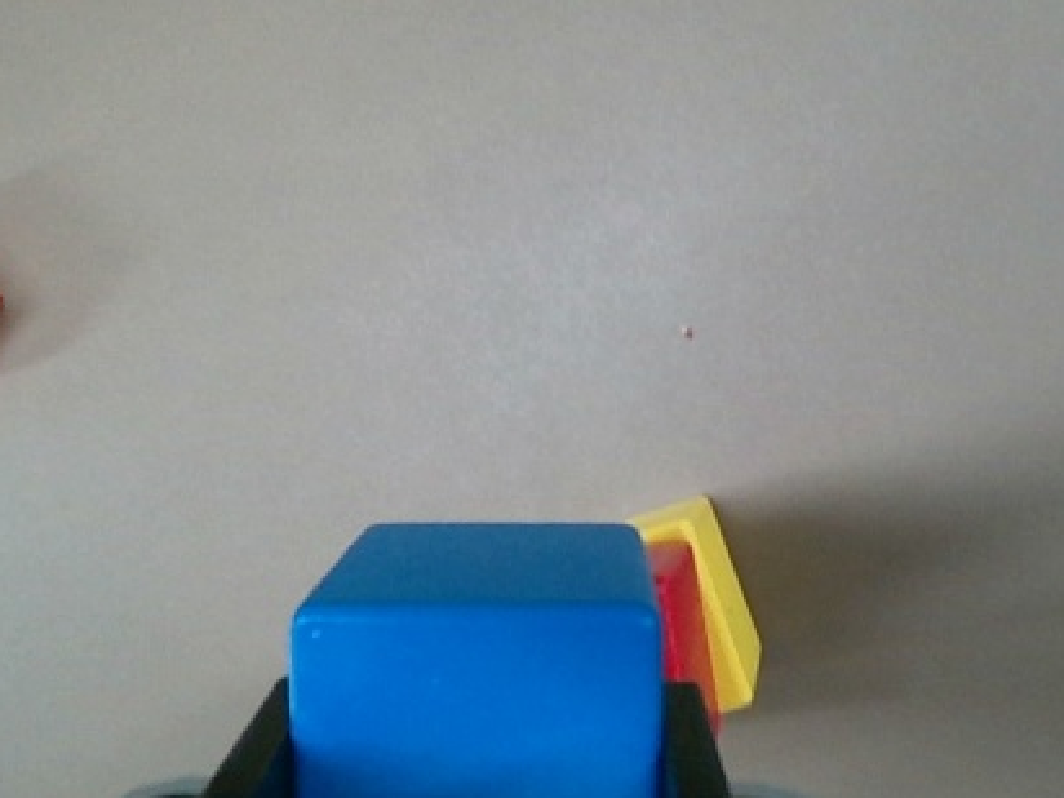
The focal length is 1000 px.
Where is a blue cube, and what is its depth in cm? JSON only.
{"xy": [476, 732], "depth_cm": 13.7}
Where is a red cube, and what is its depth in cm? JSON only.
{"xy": [685, 623], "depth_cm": 23.1}
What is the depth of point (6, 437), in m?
0.361
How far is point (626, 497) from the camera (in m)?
0.306
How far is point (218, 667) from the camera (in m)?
0.340
